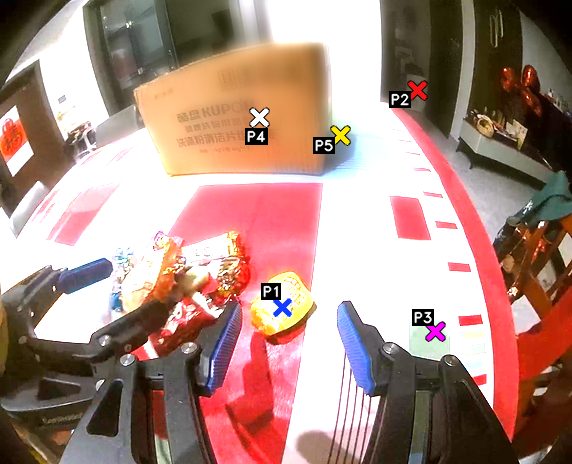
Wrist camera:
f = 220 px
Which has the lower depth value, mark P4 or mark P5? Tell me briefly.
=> The closer one is mark P4.
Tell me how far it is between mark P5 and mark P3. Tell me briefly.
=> Straight line: 0.307 meters.
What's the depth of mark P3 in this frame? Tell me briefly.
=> 0.123 meters or so.
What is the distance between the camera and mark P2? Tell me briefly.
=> The depth is 2.157 meters.
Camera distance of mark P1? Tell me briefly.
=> Looks like 0.133 meters.
